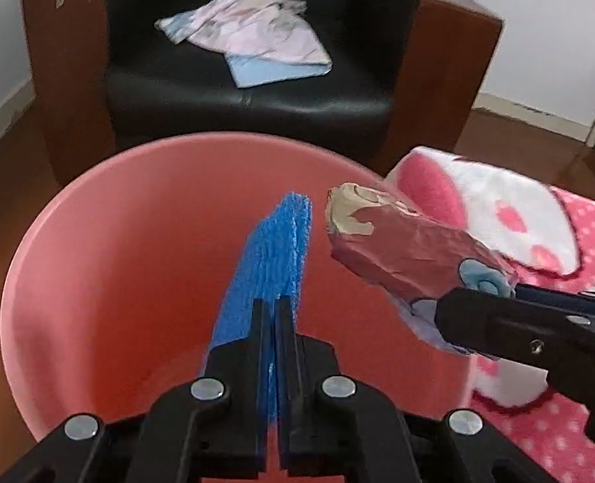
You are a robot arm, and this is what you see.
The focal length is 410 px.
How far apart are pixel (467, 136) and pixel (0, 423) in real space, point to point? I need it in cm. 159.8 cm.
How far apart are pixel (329, 226) and pixel (81, 20) in real space, point to point? I need it in cm. 68.2 cm.
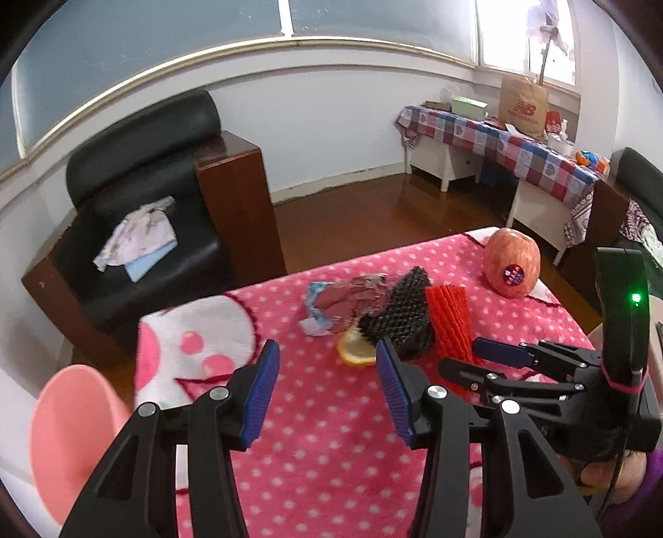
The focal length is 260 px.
How far apart are pixel (412, 202) and pixel (177, 308) in real space, point to point? I need it in cm. 145.7 cm.
How far apart are pixel (339, 277) and pixel (539, 356) in real space, point to point? I need it in cm. 22.1 cm.
